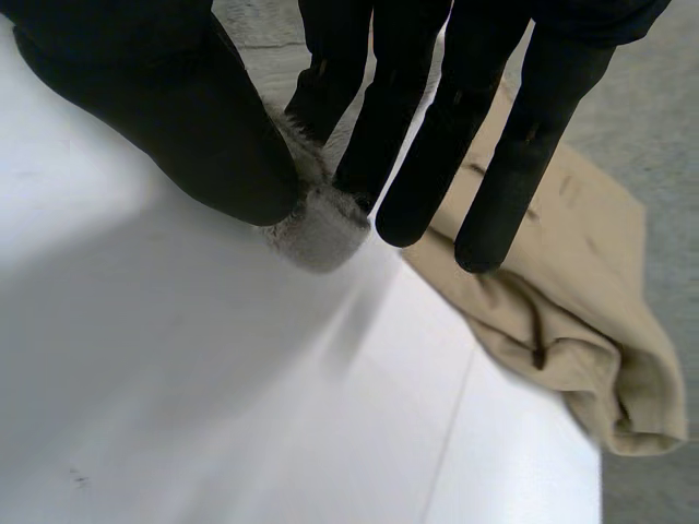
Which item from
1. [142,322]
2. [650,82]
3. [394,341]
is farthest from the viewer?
[650,82]

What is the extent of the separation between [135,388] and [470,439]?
164 mm

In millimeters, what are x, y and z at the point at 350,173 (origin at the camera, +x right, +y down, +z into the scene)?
(1, -26, 131)

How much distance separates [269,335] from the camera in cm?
17.8

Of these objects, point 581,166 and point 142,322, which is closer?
point 142,322

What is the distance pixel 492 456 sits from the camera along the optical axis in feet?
0.745

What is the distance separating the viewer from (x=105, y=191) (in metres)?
0.159

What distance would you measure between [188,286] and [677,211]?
0.666 meters

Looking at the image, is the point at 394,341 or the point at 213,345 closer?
the point at 213,345

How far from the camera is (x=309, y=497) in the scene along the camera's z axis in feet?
0.544

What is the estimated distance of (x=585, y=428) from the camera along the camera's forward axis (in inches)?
11.14

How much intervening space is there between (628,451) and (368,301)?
20.6cm

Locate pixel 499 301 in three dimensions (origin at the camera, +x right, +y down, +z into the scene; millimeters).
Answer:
(90, 25, 250)

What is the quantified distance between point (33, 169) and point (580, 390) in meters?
0.294

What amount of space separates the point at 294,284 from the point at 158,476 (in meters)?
0.088

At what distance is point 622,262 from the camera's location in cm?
31.0

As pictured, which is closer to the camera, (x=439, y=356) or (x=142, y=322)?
(x=142, y=322)

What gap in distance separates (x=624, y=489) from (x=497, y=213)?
1084 millimetres

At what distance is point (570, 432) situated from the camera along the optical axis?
0.273 metres

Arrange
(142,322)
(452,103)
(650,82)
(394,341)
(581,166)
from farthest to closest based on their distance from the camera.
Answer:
(650,82), (581,166), (394,341), (142,322), (452,103)

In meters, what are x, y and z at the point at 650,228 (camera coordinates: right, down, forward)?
(0.434, -0.042, 0.607)

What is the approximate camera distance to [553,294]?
0.239m

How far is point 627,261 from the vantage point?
31.9 cm
